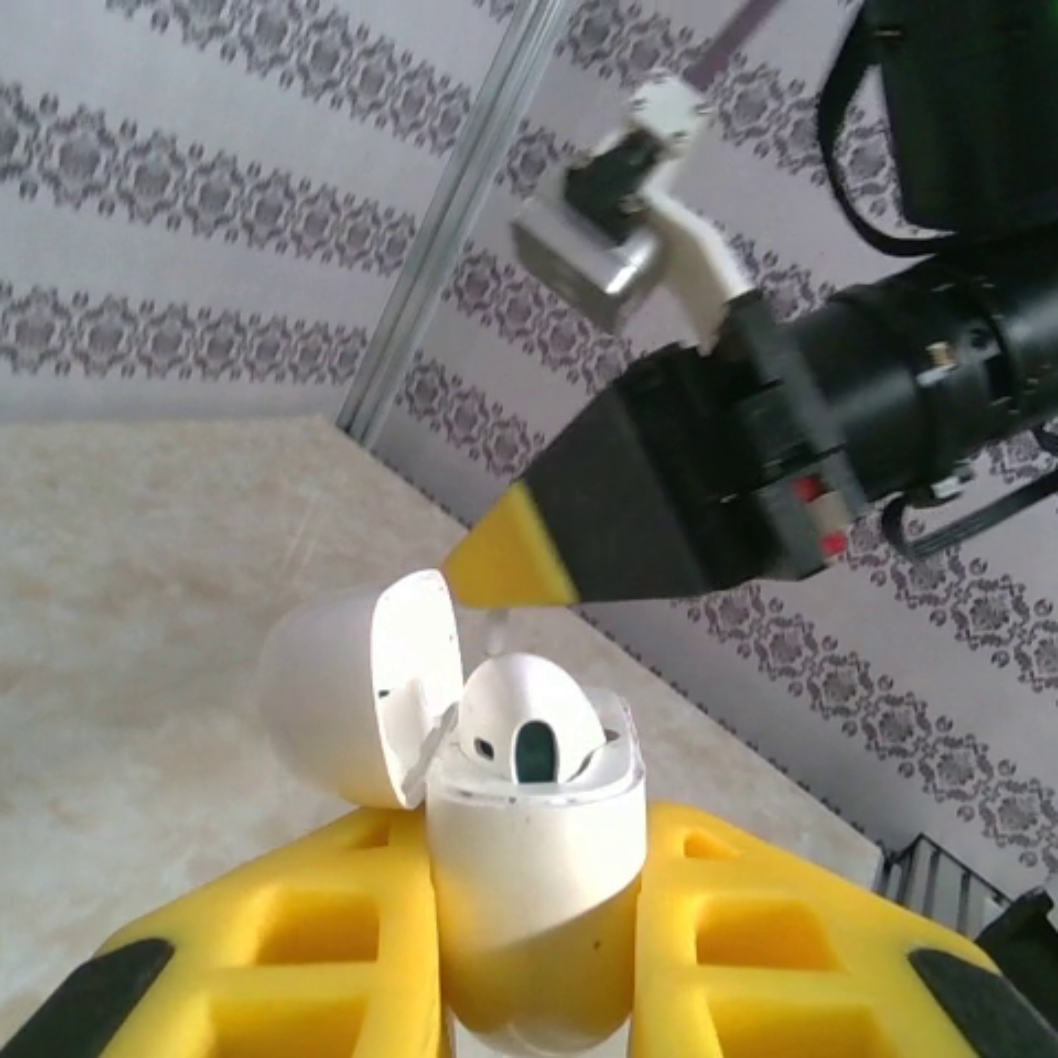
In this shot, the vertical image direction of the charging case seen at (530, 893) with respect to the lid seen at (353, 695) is down.
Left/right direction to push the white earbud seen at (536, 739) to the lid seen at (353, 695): left.
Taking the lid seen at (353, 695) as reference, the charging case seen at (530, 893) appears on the right side in the photo.
